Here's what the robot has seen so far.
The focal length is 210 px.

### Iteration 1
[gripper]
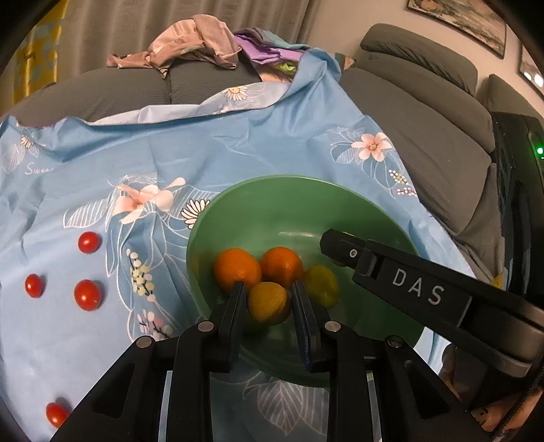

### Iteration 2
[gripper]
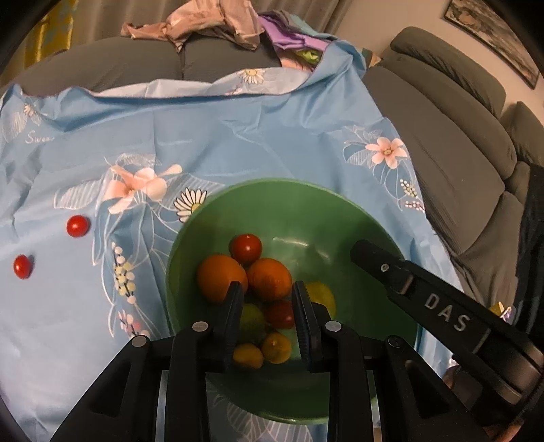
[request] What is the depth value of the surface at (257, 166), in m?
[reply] 0.328 metres.
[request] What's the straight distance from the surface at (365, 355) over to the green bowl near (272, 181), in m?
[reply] 0.164 metres.
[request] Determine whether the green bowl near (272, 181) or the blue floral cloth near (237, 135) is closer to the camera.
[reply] The green bowl.
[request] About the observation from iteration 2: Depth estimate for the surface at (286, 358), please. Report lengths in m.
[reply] 0.153 metres.
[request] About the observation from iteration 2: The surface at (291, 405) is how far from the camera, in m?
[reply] 0.109 metres.
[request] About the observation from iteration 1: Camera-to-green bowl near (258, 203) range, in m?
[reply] 0.219 metres.
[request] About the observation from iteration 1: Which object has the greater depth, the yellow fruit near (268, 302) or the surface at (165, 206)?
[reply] The surface at (165, 206).
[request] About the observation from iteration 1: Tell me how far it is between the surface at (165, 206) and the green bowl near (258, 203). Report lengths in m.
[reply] 0.108 metres.
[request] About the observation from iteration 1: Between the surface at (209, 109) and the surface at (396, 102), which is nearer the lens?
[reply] The surface at (209, 109).
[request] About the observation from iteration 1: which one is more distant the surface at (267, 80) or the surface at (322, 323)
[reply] The surface at (267, 80).
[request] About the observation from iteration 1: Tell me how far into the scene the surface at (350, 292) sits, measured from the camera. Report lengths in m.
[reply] 0.212 metres.
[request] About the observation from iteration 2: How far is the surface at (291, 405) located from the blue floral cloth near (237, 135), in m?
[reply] 0.401 metres.
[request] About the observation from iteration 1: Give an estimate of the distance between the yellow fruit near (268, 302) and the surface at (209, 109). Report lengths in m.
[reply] 0.488 metres.
